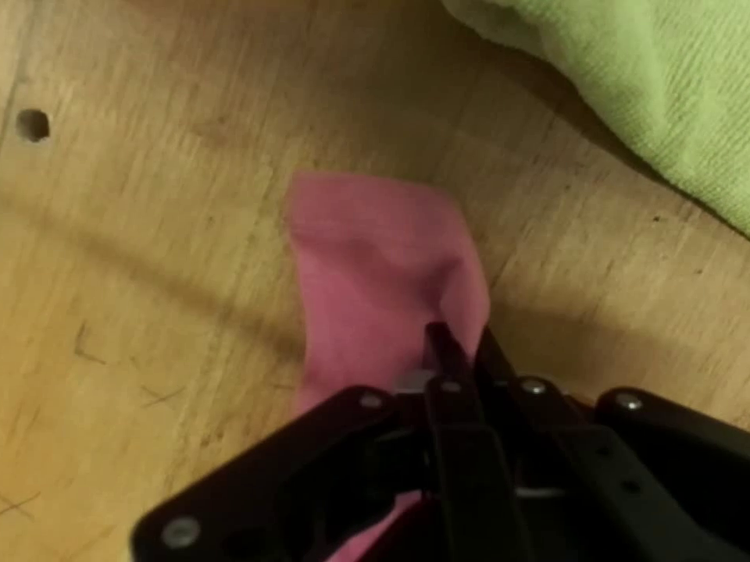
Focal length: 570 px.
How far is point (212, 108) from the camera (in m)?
0.162
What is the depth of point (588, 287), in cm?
17.2
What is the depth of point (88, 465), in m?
0.190
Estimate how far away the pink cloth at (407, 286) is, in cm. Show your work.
Physical size ~ 5.4 cm
Edge pixels: (301, 292), (484, 283)
Apparent size = sqrt((484 - 301)**2 + (292 - 283)**2) = 183 px
Distance from the camera = focal length * physical size / apparent size = 570 * 5.4 / 183 = 16.8 cm
